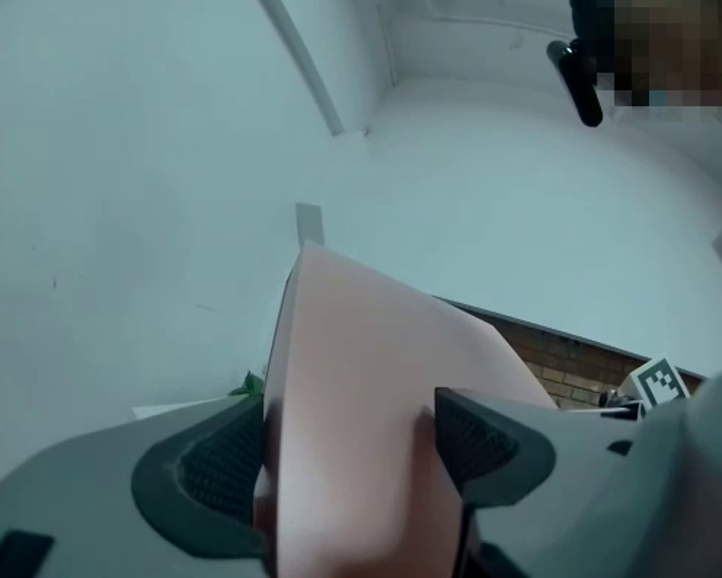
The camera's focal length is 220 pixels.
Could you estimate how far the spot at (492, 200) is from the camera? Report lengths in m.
0.950 m
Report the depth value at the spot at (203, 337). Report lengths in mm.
669 mm
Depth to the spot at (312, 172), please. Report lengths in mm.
1030 mm
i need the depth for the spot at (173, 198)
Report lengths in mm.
482 mm
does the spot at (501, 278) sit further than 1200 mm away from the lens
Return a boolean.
false
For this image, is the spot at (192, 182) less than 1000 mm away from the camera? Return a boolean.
true
